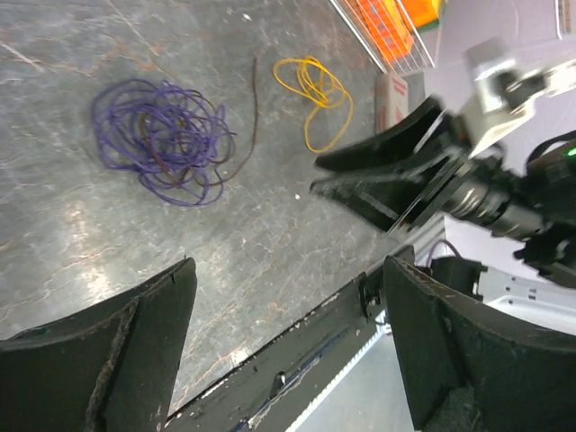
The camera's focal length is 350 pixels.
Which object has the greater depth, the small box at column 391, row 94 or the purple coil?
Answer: small box
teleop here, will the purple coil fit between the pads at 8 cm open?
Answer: no
